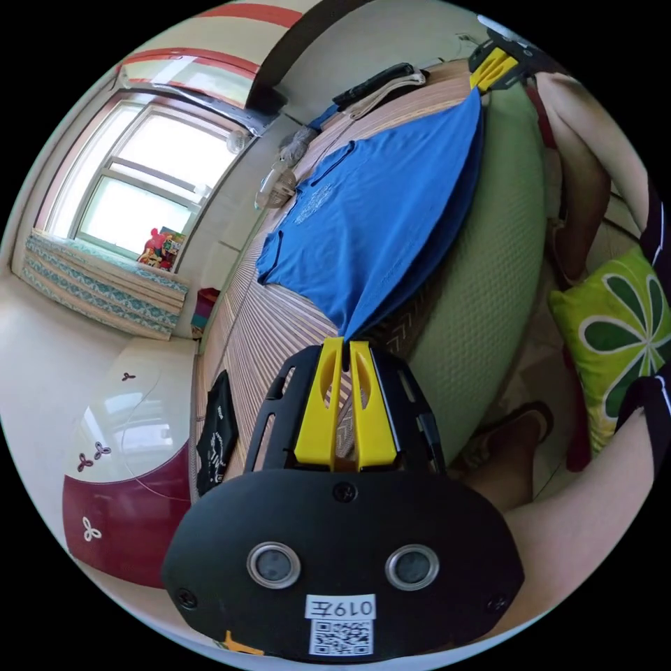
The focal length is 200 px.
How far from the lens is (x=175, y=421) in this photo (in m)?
1.149

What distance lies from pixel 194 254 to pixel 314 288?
105.77 inches

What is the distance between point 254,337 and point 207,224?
246.1 centimetres

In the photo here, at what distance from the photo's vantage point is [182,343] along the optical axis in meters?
2.191

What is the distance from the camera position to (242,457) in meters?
0.568

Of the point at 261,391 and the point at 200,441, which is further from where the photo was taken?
the point at 200,441

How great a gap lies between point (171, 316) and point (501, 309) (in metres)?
3.069

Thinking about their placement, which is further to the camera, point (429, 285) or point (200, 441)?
point (200, 441)

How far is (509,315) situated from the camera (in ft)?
0.764

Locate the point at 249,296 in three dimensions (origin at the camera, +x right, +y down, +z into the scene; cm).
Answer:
(-49.2, -25.4, 100.7)

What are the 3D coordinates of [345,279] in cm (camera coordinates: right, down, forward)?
(1.5, -13.3, 40.4)

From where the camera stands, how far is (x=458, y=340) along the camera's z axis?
0.254m

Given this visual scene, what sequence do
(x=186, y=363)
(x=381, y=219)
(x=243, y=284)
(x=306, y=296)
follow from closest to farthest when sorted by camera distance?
(x=381, y=219)
(x=306, y=296)
(x=243, y=284)
(x=186, y=363)

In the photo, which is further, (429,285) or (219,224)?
(219,224)

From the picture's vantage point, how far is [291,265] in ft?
2.024

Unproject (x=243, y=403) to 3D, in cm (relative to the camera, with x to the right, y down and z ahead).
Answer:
(-36.2, 23.5, 67.4)

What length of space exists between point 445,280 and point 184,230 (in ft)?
10.715

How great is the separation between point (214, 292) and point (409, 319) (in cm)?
283.7

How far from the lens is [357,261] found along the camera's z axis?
0.399m

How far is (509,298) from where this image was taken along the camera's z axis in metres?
0.231

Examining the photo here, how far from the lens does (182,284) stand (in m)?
2.020

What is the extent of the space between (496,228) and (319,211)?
60.2 centimetres

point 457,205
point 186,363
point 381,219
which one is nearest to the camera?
point 457,205
